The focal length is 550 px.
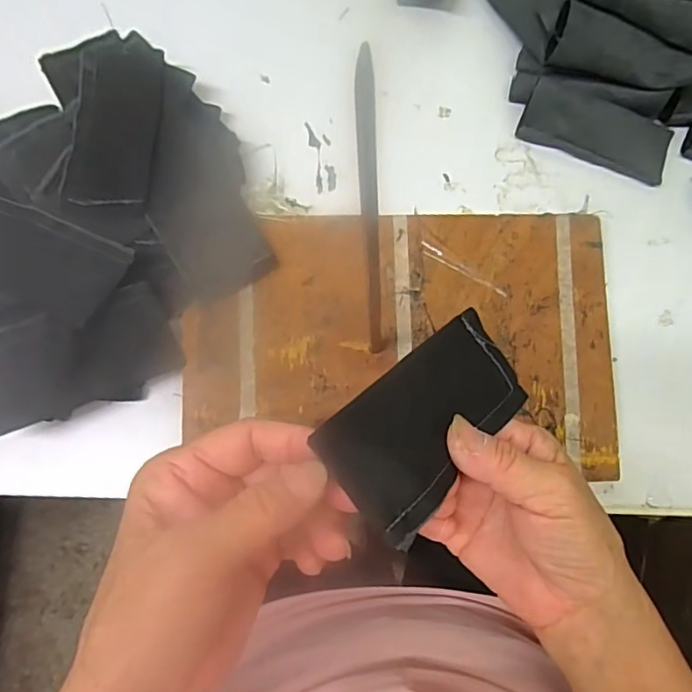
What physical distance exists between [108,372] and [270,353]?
0.309 ft

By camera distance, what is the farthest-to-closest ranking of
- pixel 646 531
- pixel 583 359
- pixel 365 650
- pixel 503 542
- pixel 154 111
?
1. pixel 646 531
2. pixel 154 111
3. pixel 583 359
4. pixel 365 650
5. pixel 503 542

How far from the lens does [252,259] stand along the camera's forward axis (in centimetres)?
36.2

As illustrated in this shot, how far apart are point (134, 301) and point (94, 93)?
15.0 centimetres

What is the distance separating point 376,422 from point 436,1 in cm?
34.4

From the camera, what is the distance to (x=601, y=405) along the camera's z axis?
1.094ft

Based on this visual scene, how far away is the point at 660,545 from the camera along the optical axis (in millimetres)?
680

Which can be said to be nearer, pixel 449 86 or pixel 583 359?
pixel 583 359

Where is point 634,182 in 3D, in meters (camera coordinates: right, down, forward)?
(0.203, -0.113, 0.379)

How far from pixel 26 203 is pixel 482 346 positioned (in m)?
0.297

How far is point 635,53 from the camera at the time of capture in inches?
13.55

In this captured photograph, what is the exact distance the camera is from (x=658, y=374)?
34.4 centimetres

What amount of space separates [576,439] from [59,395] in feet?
1.019

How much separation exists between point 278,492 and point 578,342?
0.779 feet

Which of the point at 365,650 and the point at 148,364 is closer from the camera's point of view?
the point at 365,650

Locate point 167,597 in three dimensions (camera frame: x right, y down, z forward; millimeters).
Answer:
(-57, 81, 174)

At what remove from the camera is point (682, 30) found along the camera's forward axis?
0.333 metres

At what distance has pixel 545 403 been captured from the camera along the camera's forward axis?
33.5 cm

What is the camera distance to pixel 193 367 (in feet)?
1.149

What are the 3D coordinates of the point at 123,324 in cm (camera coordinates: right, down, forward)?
(-12.9, -1.0, 34.1)

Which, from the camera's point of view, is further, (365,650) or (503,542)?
(365,650)

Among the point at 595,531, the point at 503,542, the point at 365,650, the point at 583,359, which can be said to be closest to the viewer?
the point at 595,531

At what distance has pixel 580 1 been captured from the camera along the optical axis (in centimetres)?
34.2
